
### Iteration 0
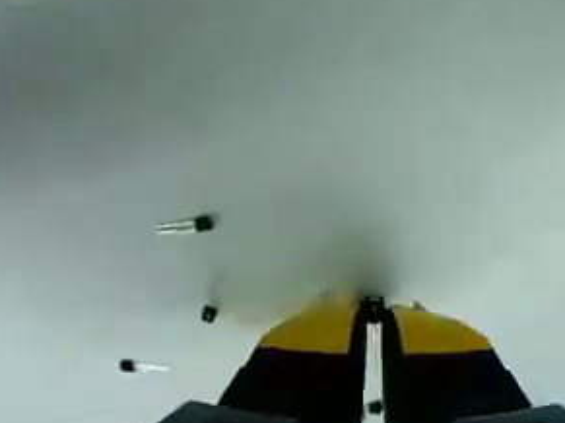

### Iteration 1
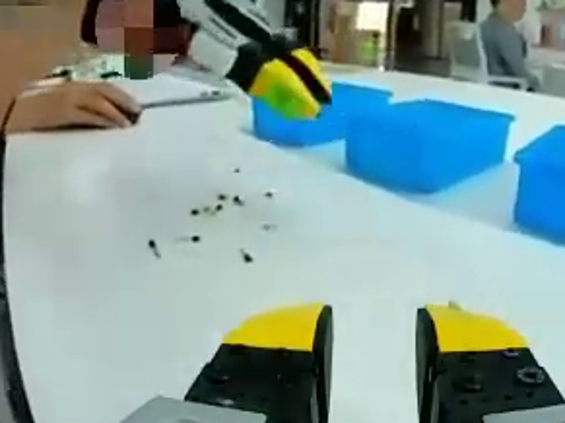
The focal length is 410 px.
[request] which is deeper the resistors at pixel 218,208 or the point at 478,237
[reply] The resistors at pixel 218,208
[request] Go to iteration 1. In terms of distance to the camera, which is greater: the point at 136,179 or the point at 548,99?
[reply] The point at 548,99
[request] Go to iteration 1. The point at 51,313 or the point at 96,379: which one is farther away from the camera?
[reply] The point at 51,313
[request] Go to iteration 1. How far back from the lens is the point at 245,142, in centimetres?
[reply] 48.5 cm
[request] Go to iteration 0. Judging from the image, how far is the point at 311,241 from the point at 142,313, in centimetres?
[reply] 6.4 cm
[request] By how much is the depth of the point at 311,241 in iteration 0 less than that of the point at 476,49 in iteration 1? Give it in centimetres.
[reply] 215.6 cm
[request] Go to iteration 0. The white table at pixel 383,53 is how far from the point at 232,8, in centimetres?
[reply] 4.9 cm
